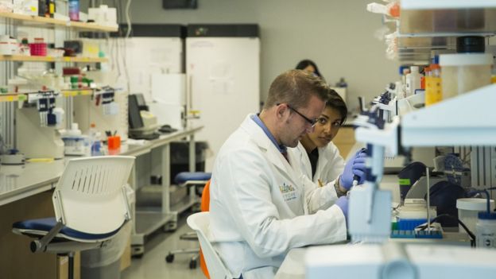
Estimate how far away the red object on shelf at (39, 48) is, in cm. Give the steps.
Endpoints: (38, 37), (38, 56)
Real size ≈ 11.8 cm
Size in the image = 56 − 37 = 19 px
Focal length ≈ 700 px
Distance = focal length × real size / size in the image = 700 × 11.8 / 19 = 434.7 cm
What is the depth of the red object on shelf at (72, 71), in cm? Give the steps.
Endpoints: (62, 71), (80, 70)
Real size ≈ 13.2 cm
Size in the image = √((80 − 62)² + (71 − 70)²) = 18 px
Distance = focal length × real size / size in the image = 700 × 13.2 / 18 = 513.3 cm
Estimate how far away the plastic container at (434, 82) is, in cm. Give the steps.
Endpoints: (433, 63), (433, 104)
Real size ≈ 8.6 cm
Size in the image = 104 − 63 = 41 px
Distance = focal length × real size / size in the image = 700 × 8.6 / 41 = 146.8 cm
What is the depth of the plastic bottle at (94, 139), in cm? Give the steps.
Endpoints: (92, 122), (97, 155)
Real size ≈ 23.4 cm
Size in the image = √((97 − 92)² + (155 − 122)²) = 33 px
Distance = focal length × real size / size in the image = 700 × 23.4 / 33 = 496.4 cm
